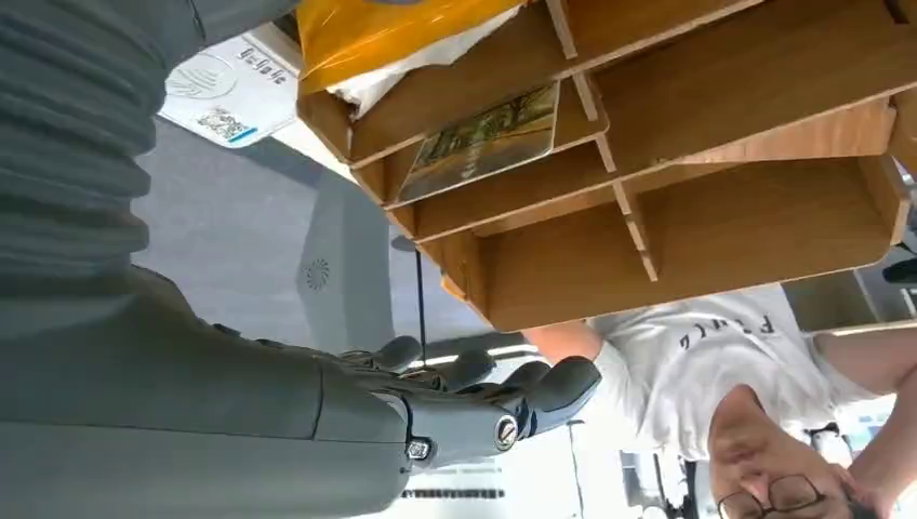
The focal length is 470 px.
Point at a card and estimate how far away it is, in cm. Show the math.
Pixel: (487, 142)
Opposite edges: (406, 175), (558, 114)
Apparent size = sqrt((558 - 406)**2 + (175 - 114)**2) = 164 px
Physical size ~ 5.5 cm
Depth = focal length * physical size / apparent size = 470 * 5.5 / 164 = 15.8 cm
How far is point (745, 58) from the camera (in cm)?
17.0
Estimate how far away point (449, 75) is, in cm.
17.7
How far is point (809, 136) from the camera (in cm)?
18.1
